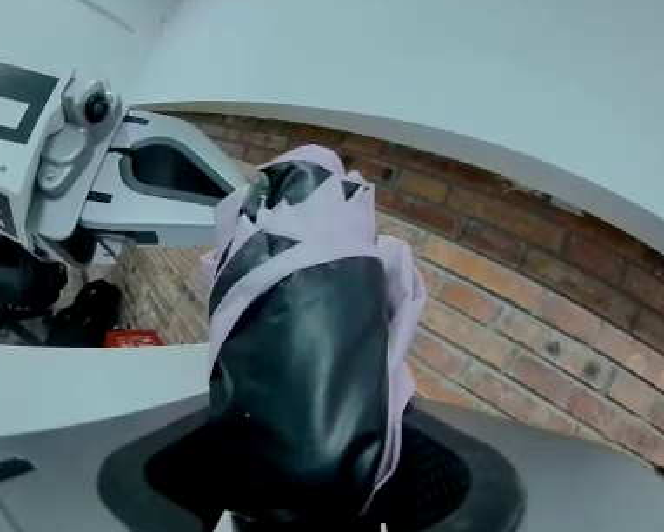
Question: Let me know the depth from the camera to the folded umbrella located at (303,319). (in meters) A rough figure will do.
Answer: Roughly 0.08 m.

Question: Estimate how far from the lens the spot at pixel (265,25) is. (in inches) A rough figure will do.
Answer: Approximately 27 in.

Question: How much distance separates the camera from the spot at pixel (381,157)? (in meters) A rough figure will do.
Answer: That's 0.57 m.

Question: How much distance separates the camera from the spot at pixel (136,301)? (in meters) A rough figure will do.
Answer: Somewhere near 1.01 m.

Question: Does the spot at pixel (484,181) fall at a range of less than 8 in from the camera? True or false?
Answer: False.

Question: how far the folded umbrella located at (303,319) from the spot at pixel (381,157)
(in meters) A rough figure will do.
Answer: Roughly 0.57 m in a straight line.

